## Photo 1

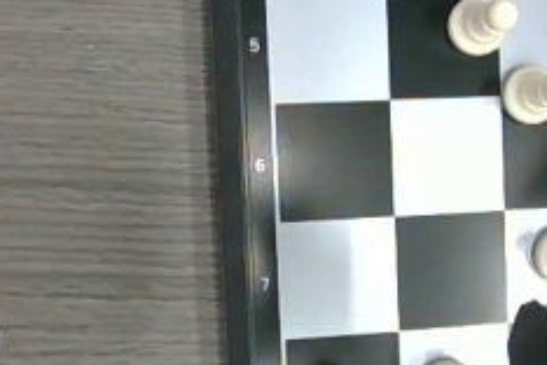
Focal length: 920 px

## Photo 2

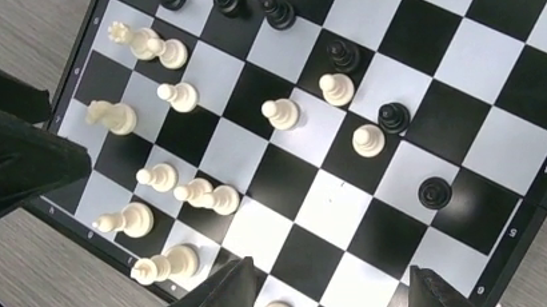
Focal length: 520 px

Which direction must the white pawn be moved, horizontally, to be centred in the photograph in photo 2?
Right
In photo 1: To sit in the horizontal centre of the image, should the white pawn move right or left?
Left
